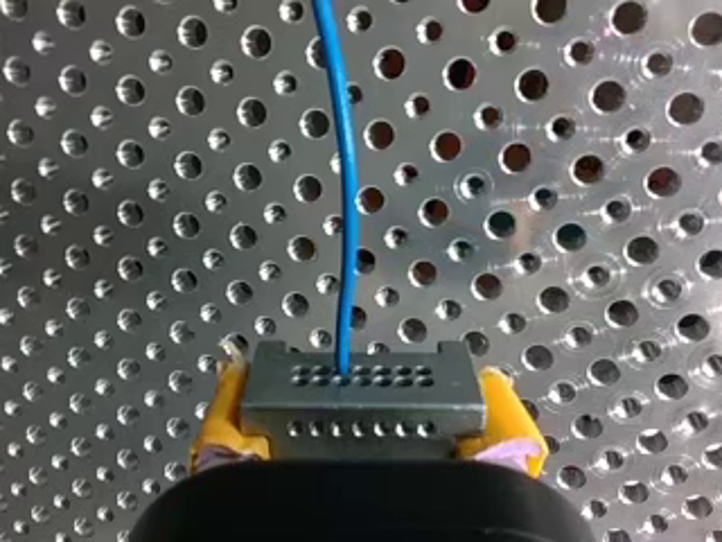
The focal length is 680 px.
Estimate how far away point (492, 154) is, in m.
0.197
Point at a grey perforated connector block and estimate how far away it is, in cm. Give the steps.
Location: (391, 412)
Edges: (244, 399), (481, 399)
Span in pixels = 481 - 244 = 237 px
Real span ≈ 4.0 cm
Distance = focal length · real span / span in pixels = 680 · 4.0 / 237 = 11.5 cm
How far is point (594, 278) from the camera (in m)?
0.204
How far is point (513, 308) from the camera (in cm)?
21.1
